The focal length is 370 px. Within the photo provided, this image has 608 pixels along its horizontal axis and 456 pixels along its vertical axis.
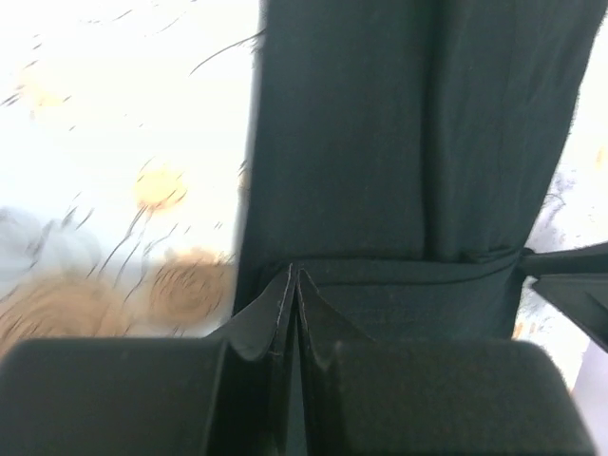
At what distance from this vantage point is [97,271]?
111mm

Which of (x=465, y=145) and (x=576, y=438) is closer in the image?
(x=576, y=438)

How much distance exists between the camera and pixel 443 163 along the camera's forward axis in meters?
0.209

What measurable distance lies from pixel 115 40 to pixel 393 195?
5.65 inches

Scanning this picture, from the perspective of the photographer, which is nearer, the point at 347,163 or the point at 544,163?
the point at 347,163

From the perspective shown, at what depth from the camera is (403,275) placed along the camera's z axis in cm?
21.3

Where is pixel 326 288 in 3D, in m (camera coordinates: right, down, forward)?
(0.014, 0.027, 0.179)

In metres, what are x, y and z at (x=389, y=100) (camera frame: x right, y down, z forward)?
(0.046, -0.064, 0.181)

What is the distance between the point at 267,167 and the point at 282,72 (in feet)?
0.114

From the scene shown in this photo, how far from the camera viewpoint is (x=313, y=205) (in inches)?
6.58

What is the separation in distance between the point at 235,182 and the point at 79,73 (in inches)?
2.19

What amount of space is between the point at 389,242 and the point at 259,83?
0.113 m

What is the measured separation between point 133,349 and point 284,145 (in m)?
0.121

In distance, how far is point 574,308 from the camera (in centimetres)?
27.1

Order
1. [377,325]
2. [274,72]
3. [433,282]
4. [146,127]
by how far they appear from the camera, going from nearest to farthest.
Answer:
[146,127] < [274,72] < [377,325] < [433,282]

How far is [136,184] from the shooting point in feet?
0.367

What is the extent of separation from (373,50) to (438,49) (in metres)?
0.049

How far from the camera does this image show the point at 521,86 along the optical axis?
0.257 meters

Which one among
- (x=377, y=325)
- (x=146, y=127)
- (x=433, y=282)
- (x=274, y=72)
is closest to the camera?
(x=146, y=127)

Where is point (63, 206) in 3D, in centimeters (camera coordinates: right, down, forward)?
(-6.4, -0.7, 10.1)

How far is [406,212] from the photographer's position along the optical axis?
0.205 meters

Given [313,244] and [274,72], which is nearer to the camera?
[274,72]

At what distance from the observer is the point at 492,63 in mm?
228
